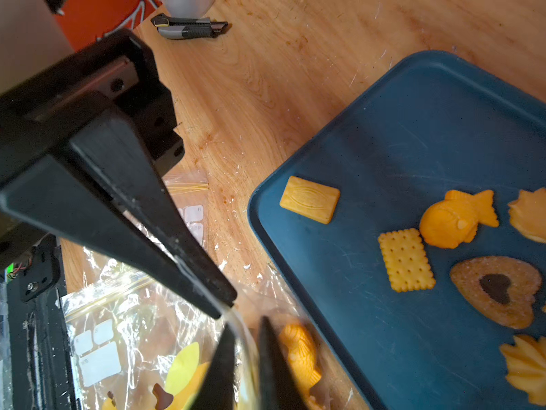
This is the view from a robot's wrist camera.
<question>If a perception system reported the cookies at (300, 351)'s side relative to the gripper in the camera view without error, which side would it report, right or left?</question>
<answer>Right</answer>
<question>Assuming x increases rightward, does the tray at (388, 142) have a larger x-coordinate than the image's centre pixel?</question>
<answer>Yes</answer>
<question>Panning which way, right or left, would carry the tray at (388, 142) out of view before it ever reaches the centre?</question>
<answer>Left</answer>
